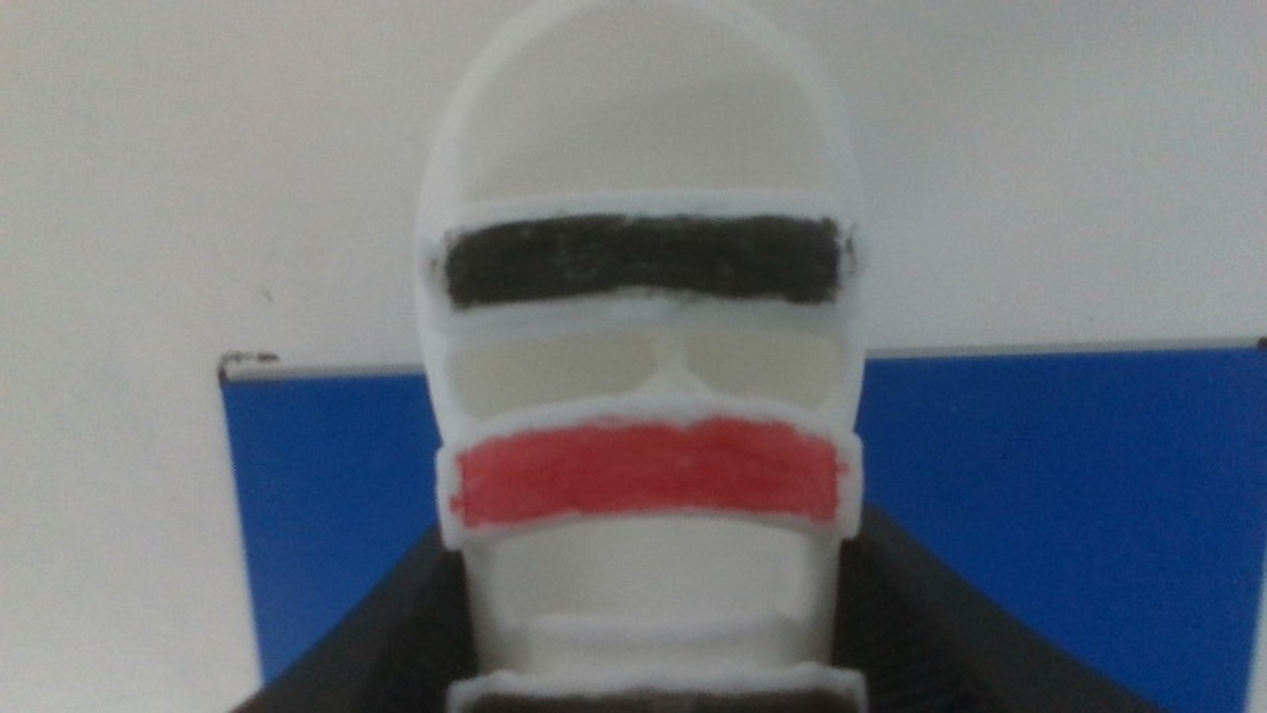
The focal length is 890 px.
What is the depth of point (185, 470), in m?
0.171
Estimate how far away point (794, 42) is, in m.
0.150
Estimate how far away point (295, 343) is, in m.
0.165
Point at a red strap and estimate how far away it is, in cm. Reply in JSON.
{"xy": [650, 476], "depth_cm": 8.1}
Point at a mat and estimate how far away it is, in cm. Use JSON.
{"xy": [1048, 494], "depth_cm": 16.2}
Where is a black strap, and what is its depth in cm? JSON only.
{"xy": [644, 258], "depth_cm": 8.3}
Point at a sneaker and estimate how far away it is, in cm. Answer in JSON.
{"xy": [638, 377], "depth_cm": 8.5}
